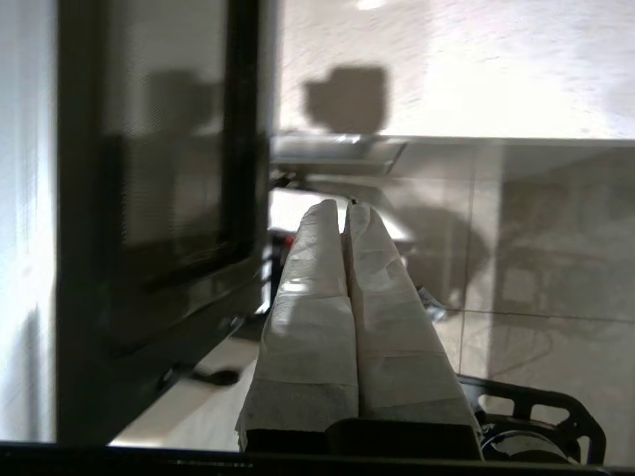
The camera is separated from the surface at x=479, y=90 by 35cm.
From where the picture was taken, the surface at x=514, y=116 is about 34cm away.
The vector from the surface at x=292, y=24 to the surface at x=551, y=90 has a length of 21cm.
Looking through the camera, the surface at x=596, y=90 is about 34cm away.
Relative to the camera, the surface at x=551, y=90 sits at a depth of 34cm.
